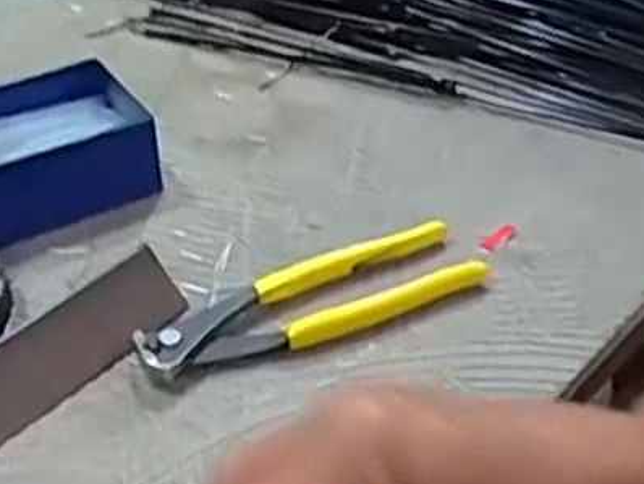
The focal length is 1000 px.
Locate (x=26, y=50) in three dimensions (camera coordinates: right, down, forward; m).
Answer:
(-0.195, -0.126, 0.676)

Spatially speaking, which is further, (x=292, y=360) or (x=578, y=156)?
(x=578, y=156)

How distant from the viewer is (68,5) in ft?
2.426

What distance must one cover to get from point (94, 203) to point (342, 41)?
9.17 inches

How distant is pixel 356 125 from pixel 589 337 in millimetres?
224

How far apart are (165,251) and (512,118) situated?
0.234 metres

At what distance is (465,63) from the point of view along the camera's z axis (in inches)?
25.61

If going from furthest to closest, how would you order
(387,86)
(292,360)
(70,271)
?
(387,86) → (70,271) → (292,360)

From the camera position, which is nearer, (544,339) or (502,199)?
(544,339)

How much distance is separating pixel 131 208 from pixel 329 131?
0.139m

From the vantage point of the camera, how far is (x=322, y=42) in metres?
0.692

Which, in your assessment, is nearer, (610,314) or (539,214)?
(610,314)

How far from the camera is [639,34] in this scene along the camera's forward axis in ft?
2.087

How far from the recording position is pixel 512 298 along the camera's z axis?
18.76 inches

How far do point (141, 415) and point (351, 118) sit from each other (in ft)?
0.877

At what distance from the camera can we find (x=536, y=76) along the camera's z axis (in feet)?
2.103

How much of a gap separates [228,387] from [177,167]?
0.581 ft

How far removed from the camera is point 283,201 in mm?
547

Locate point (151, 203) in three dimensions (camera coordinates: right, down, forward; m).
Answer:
(-0.091, -0.021, 0.540)

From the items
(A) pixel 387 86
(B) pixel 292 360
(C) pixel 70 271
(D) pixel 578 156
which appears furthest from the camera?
(A) pixel 387 86

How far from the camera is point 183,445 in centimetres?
41.0

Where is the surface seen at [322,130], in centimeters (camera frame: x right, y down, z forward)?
(0.1, -6.8, 61.5)

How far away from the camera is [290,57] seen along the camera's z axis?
26.68 inches
